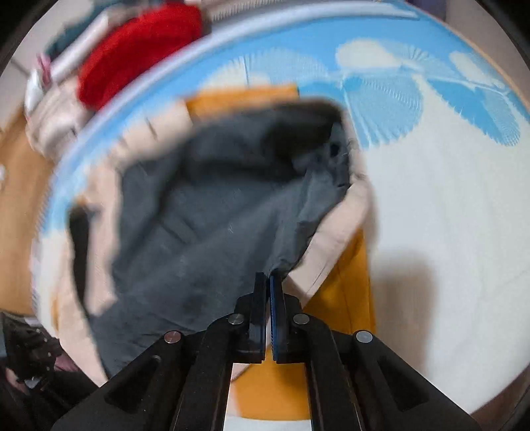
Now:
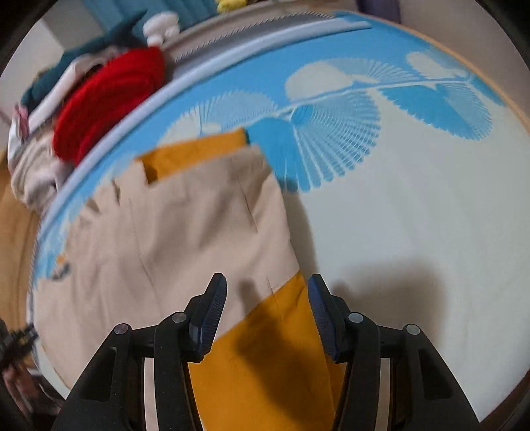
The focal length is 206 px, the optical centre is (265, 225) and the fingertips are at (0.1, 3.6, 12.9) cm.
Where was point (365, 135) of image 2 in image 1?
[409, 113]
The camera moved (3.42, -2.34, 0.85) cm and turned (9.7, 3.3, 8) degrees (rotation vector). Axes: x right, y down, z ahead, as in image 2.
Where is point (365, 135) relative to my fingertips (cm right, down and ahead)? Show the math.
Same point in image 1: (409, 113)
Lens distortion: too large to triangulate
Depth by eye ~ 21.4 cm
Right of the camera ~ 12.2 cm
Down from the camera ~ -11.1 cm
From the fingertips = (right, down, depth) - fingertips = (12.2, -11.1, 21.4) - (0.1, 3.6, 12.9) = (12.1, -14.7, 8.5) cm
Between the fingers? no
